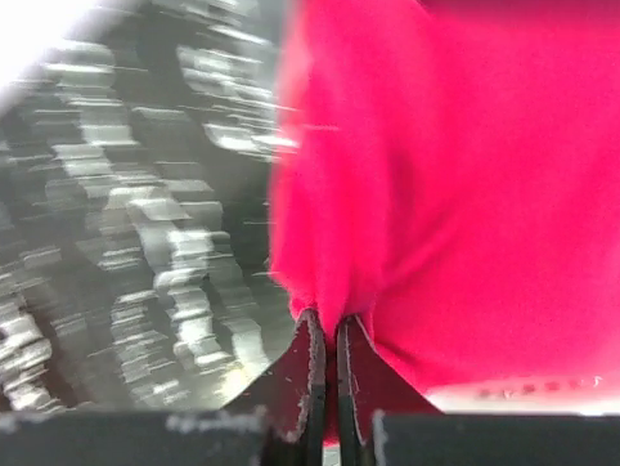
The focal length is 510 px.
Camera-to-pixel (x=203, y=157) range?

The camera is 38 cm from pixel (x=203, y=157).

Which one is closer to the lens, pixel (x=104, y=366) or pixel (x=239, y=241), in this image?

Pixel (x=239, y=241) is the nearer one.

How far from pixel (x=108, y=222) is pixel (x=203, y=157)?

My estimate is 11 cm.

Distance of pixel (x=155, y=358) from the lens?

Its depth is about 43 cm.

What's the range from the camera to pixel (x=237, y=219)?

The depth is 38 cm.

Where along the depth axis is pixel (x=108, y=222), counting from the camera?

About 42 cm from the camera.

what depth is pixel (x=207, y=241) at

Close to 39 cm.

